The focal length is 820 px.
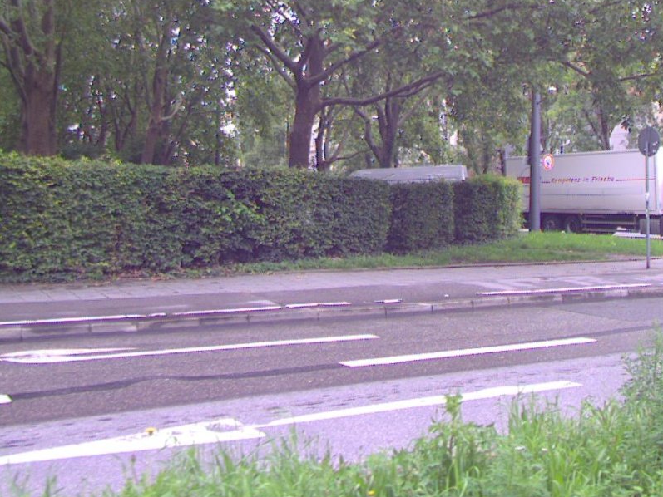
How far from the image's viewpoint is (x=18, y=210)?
12243 millimetres

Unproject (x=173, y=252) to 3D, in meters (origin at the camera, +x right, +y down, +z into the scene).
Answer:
(-2.65, 0.04, 13.96)

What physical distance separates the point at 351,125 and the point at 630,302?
1354 inches

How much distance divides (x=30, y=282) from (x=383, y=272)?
18.4 ft

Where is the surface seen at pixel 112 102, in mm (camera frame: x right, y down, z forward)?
(-13203, -8508, 49322)

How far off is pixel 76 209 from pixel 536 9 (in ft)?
32.2

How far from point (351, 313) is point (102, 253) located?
4.68 metres

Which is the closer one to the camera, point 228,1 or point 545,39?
point 228,1

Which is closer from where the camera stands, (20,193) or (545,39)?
(20,193)

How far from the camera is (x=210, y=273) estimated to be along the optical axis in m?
13.6

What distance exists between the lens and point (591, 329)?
9.16 m

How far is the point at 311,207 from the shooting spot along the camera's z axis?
16.4 m

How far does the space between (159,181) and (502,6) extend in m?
10.3

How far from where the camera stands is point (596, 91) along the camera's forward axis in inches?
702

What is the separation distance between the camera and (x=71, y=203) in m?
12.7

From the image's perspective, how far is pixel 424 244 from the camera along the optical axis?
19.2 metres

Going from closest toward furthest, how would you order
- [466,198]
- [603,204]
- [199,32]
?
1. [199,32]
2. [466,198]
3. [603,204]

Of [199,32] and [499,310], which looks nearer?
[499,310]

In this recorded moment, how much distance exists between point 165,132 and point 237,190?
3914 centimetres

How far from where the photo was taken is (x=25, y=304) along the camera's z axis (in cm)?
996

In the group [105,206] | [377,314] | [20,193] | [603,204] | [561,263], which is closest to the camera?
[377,314]

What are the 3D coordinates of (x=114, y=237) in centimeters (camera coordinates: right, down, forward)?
(-356, -18, 1361)

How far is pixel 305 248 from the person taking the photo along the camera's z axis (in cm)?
1594
